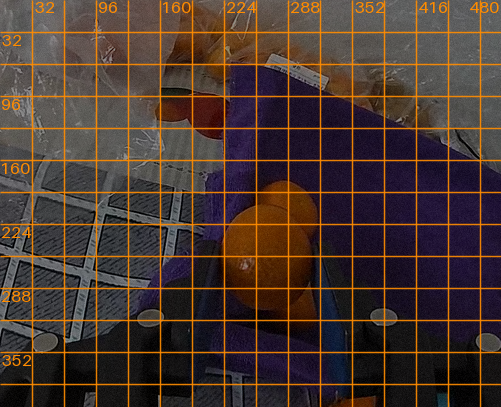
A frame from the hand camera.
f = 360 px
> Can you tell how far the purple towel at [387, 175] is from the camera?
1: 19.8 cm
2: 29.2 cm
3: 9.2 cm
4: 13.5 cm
2
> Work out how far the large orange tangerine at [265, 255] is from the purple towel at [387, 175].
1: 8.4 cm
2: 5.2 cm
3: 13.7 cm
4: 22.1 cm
4
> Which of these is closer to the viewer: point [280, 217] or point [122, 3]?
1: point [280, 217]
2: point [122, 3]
1
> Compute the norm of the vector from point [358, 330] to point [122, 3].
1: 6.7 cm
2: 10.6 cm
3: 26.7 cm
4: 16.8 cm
3
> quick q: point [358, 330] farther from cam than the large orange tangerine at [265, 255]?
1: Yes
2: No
2
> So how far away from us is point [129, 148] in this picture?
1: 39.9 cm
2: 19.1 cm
2
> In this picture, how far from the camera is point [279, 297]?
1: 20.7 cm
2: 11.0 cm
2
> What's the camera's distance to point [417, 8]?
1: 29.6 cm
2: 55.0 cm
1
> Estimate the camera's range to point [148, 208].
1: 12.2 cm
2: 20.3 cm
2
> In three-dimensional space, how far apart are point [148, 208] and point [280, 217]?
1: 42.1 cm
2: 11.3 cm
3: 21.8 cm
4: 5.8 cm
2
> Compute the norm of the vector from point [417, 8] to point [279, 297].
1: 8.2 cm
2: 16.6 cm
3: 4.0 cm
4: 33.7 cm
4
